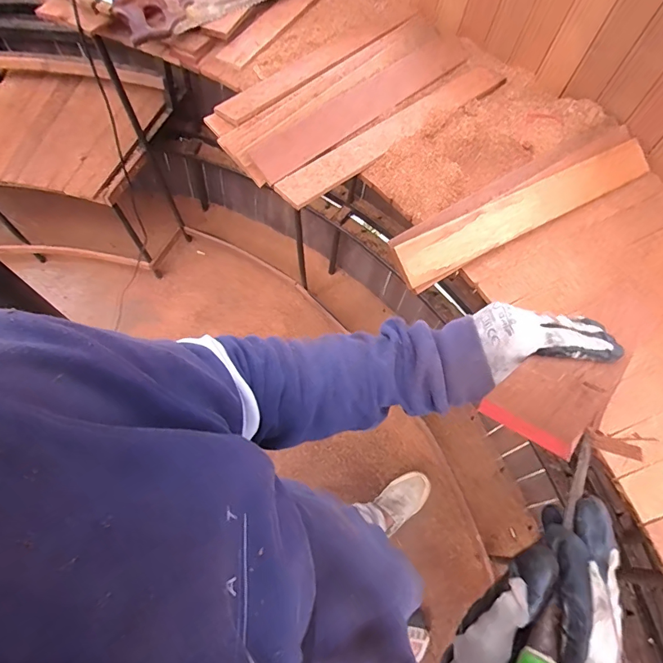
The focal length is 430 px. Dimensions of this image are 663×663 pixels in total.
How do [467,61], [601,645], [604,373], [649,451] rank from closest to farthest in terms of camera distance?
[601,645], [604,373], [649,451], [467,61]

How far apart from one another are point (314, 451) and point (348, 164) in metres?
0.927

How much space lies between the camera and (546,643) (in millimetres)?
224

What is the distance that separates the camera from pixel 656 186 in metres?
0.753

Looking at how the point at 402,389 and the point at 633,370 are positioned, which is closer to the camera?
the point at 402,389

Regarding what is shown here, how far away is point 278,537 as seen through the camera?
0.230m

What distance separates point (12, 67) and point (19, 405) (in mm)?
1689

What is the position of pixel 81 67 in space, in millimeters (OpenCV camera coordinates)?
(-772, -816, 1340)

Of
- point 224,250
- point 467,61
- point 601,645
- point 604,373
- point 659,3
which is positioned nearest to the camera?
point 601,645

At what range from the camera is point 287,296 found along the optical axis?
1563 millimetres

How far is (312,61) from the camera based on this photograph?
86.9cm

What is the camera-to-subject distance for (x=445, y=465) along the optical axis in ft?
4.244

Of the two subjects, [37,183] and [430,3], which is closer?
[430,3]

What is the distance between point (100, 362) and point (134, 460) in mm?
54

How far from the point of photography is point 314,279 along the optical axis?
65.17 inches

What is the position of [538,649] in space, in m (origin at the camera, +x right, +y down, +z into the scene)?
(0.106, 0.163, 0.223)

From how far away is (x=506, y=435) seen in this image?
1.344m

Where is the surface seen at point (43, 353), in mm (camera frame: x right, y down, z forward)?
(-130, 10, 196)

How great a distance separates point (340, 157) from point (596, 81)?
0.487 m

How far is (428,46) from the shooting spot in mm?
874

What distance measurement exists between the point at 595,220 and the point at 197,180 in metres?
1.368

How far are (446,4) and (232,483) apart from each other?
1061 mm

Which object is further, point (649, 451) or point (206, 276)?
point (206, 276)
